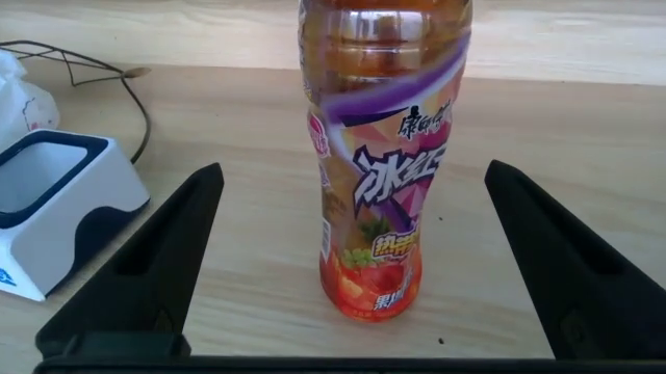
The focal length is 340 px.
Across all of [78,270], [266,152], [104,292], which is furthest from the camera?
[266,152]

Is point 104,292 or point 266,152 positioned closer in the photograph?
point 104,292

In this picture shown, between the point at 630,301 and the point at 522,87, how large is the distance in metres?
0.444

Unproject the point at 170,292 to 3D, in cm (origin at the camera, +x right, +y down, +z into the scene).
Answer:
(-3.8, 2.5, 8.1)

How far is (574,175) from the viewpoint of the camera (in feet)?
0.994

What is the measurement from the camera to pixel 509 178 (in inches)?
4.23

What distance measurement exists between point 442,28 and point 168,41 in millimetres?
590

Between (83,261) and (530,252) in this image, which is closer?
(530,252)

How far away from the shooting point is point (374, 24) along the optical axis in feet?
0.335

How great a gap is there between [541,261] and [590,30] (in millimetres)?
436

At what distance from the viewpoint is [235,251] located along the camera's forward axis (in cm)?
25.8

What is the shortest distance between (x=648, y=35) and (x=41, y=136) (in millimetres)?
615

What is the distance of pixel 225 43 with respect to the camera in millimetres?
543

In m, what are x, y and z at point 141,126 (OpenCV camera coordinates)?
(-0.248, -0.079, 0.443)

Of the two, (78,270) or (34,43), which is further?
(34,43)

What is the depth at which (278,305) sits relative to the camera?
0.722ft

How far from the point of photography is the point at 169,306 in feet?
0.262

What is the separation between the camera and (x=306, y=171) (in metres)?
0.335

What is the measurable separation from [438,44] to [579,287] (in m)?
0.077

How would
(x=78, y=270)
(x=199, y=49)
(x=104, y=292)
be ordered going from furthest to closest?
(x=199, y=49)
(x=78, y=270)
(x=104, y=292)

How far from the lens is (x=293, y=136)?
15.38 inches

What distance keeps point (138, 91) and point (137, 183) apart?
29.8cm

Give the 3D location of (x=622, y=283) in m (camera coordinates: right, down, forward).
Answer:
(0.061, 0.020, 0.072)
